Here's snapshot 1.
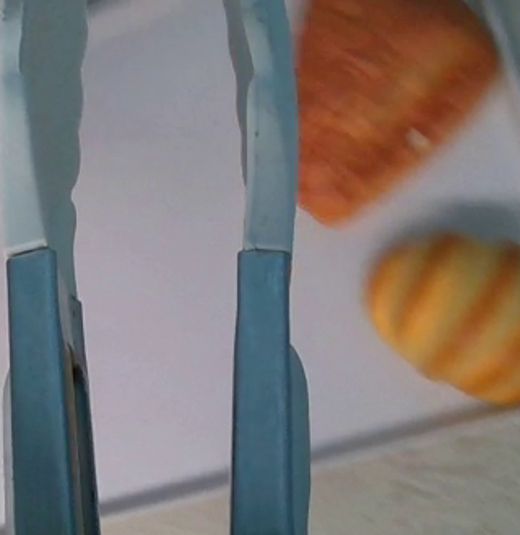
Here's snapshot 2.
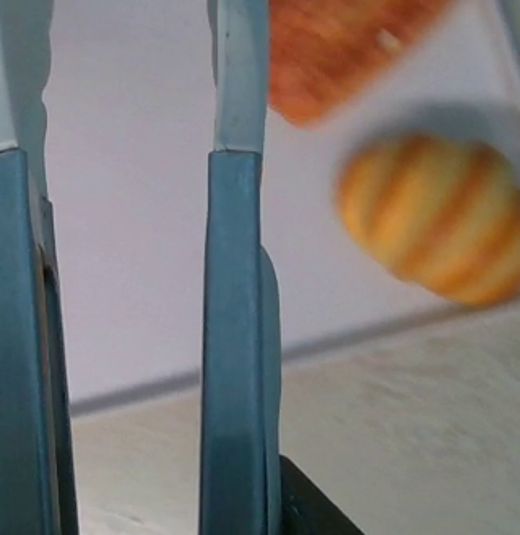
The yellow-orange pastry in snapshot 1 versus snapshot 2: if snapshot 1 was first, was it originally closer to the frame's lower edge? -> yes
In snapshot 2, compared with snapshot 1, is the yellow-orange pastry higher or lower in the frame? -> higher
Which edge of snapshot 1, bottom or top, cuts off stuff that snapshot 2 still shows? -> bottom
